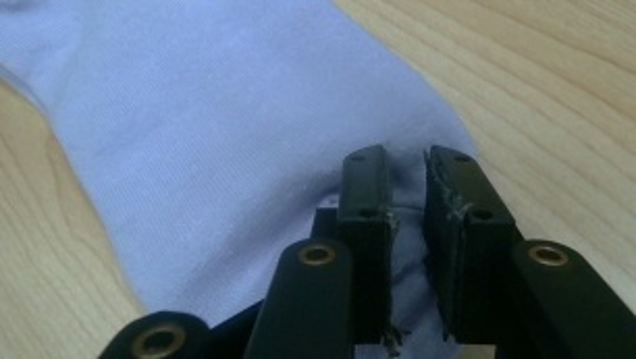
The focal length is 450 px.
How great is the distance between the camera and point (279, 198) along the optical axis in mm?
98

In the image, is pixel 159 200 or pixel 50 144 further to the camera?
pixel 50 144

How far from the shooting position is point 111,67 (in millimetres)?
125

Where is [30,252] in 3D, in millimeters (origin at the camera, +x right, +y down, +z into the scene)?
(-74, 19, 125)

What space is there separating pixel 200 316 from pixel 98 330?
0.123 ft

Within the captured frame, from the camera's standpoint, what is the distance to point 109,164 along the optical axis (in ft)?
0.361

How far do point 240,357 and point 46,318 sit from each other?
0.077 meters

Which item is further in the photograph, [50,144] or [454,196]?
[50,144]

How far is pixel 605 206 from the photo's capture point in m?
0.110

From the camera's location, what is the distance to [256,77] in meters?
0.117

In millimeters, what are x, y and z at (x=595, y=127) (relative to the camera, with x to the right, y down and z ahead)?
(78, -15, 119)

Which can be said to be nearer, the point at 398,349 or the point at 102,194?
the point at 398,349

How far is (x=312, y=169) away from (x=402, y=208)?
2.1cm

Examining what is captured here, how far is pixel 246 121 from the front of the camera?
0.356 feet

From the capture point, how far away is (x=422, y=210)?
9.4 centimetres

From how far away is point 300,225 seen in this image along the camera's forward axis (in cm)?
9.9

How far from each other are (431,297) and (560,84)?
80 mm

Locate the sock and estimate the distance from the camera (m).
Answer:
(202, 94), 0.116 m
